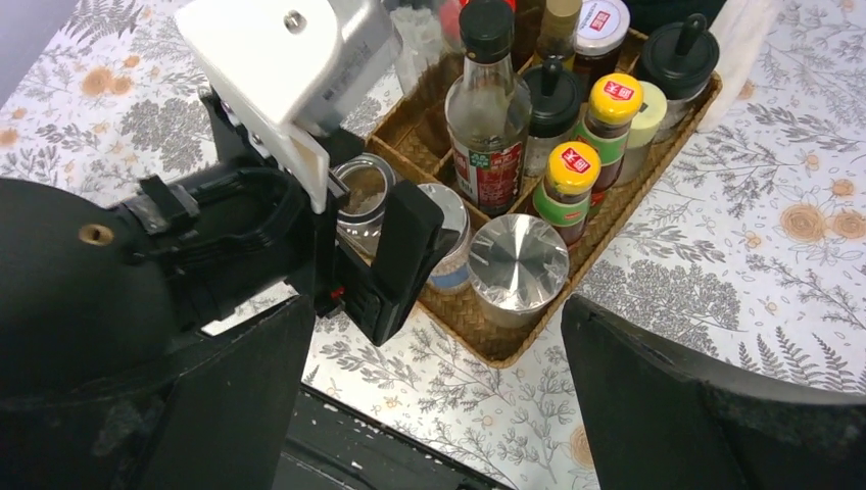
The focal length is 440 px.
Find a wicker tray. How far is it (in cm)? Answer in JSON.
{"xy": [410, 142], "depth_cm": 51.1}
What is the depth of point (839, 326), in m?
0.402
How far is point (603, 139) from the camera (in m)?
0.313
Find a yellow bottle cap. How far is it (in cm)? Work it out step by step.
Pixel: (572, 160)
Edges: (548, 164), (599, 171)
Size in the image = √((599 − 548)² + (171 − 164)²) = 51 px
True size ≈ 3.1 cm
Depth = focal length × true size / size in the image = 440 × 3.1 / 51 = 26.7 cm
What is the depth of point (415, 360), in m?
0.445
